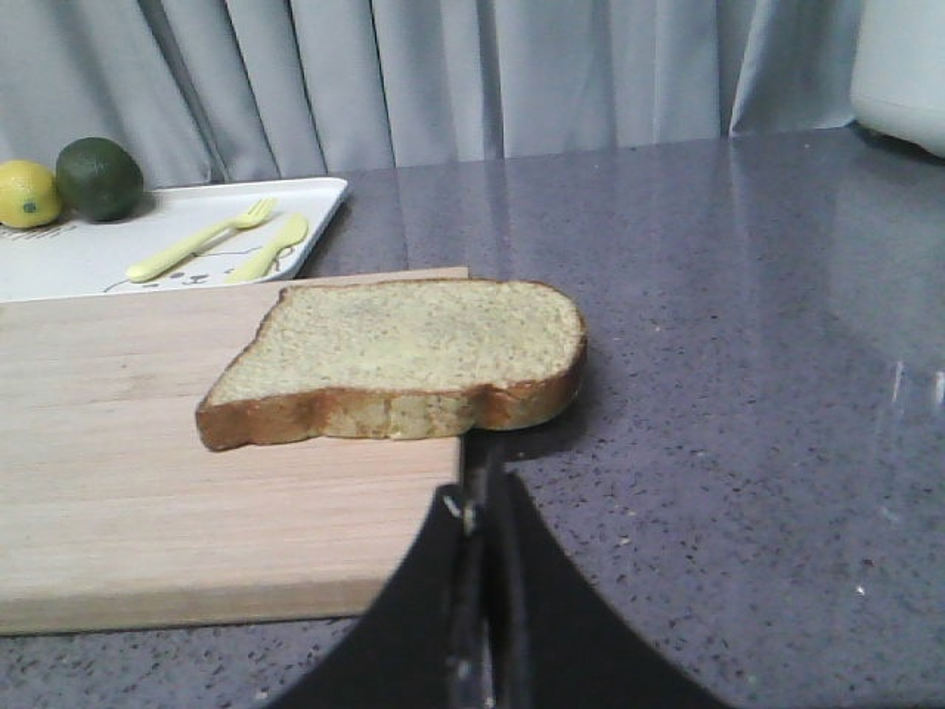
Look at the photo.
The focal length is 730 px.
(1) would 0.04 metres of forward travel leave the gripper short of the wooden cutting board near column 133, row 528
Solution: Yes
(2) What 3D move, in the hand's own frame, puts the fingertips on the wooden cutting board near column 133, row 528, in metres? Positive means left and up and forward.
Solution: [+0.109, -0.067, +0.097]
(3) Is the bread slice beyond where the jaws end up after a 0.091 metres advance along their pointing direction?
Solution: Yes
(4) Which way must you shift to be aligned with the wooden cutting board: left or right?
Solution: left
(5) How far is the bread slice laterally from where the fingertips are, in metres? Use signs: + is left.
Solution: +0.018
